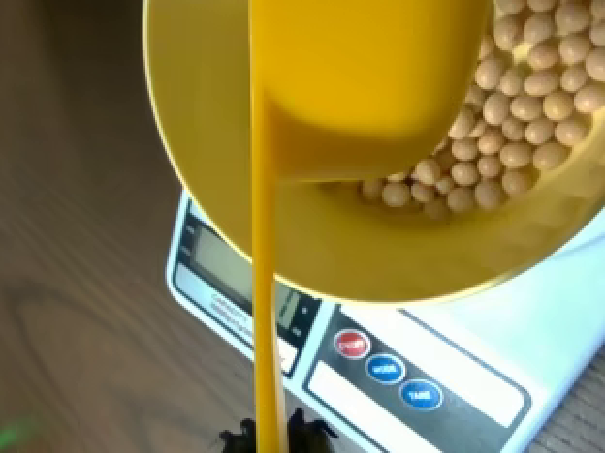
what depth is the bowl near (206, 202) at
Answer in m. Answer: 0.161 m.
please estimate depth for point (136, 233)
Answer in m. Answer: 0.297 m.
How far does the yellow scoop near (351, 28) lie from the point of view of this shot? Answer in m. Answer: 0.095 m.
Could you check which is nearer to the camera, point (307, 124) or point (169, 450)? Answer: Point (307, 124).
I want to know how far point (130, 268) is from the camera. Answer in m. Answer: 0.304 m.
Tell me the distance from the viewpoint to point (158, 333). Answer in m. Answer: 0.300 m.
